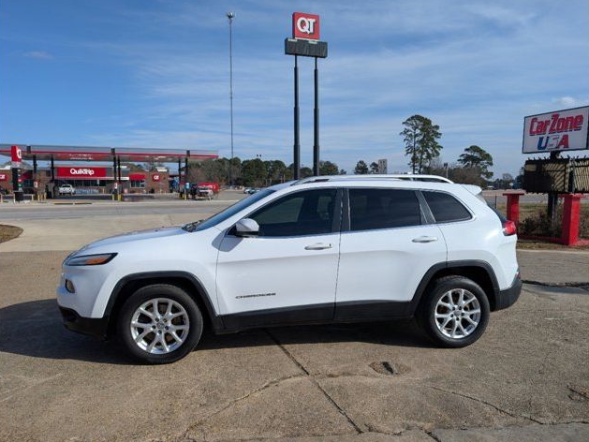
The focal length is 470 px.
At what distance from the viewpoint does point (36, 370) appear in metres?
4.19

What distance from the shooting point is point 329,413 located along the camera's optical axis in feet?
11.4

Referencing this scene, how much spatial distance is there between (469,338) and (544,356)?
0.69m

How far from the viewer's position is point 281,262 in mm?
4445

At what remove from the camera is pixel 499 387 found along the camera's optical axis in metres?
3.93

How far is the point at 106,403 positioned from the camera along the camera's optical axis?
11.8 feet

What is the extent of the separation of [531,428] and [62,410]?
3.37 metres

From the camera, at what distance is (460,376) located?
4131mm

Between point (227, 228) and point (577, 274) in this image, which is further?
point (577, 274)

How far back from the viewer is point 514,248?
5.20m

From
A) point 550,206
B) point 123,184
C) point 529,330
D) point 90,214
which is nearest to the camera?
point 529,330

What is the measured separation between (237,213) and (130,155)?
164 feet

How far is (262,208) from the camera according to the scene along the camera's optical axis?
183 inches

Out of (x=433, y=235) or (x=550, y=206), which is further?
(x=550, y=206)

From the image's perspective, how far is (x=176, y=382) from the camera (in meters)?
3.98

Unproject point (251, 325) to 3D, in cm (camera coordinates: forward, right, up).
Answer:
(447, -41, -98)

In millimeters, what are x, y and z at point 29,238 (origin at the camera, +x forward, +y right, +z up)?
(13695, -7641, -500)

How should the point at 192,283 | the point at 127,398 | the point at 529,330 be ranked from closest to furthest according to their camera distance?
the point at 127,398 → the point at 192,283 → the point at 529,330

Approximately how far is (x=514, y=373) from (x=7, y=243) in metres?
12.7

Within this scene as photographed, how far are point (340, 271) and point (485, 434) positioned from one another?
1855mm

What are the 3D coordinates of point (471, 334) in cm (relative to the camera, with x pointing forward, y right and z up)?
(484, 180, -116)

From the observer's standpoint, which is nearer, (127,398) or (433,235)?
(127,398)

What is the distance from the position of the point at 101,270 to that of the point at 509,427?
3.50 m
